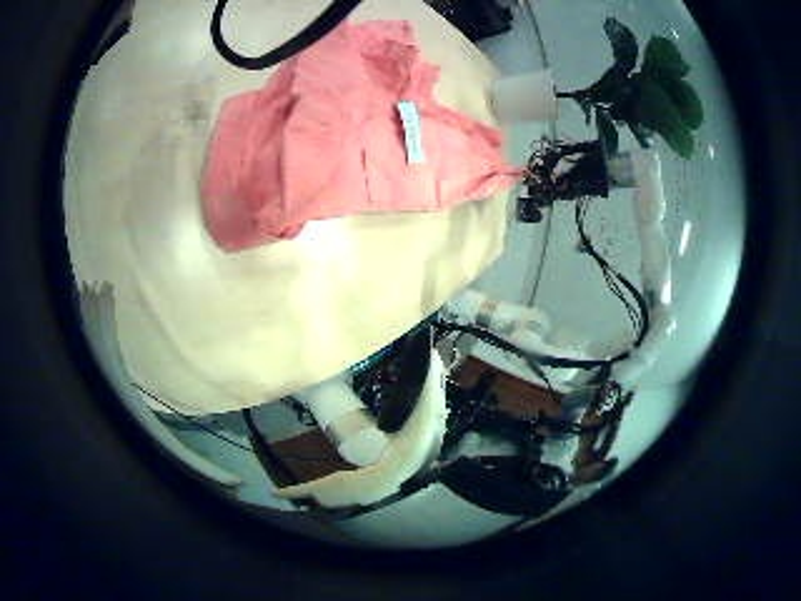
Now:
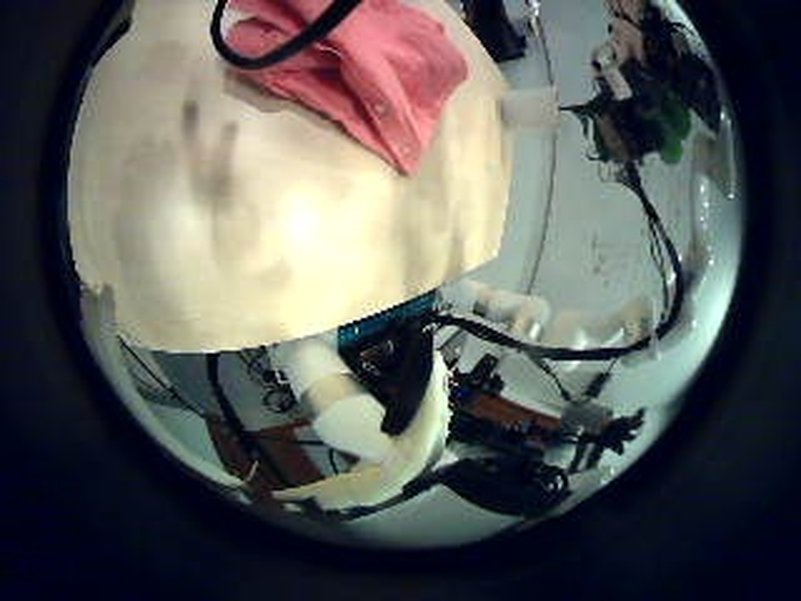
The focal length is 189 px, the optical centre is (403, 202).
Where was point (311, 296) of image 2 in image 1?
[318, 356]
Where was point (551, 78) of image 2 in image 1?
[544, 53]
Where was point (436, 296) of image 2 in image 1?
[442, 310]
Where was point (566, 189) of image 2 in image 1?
hidden
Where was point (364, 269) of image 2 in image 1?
[360, 323]
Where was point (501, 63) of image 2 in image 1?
[487, 39]
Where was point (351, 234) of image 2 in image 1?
[341, 302]
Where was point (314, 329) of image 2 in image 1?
[327, 375]
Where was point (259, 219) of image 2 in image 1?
[254, 319]
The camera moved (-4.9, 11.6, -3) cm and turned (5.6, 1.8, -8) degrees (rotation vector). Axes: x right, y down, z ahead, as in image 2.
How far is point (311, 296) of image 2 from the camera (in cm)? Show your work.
In image 1: (318, 356)
Lens distortion: too large to triangulate
Depth ≈ 23.6 cm
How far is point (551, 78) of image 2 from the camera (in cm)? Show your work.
In image 1: (544, 53)
Lens distortion: too large to triangulate
Depth ≈ 93.4 cm
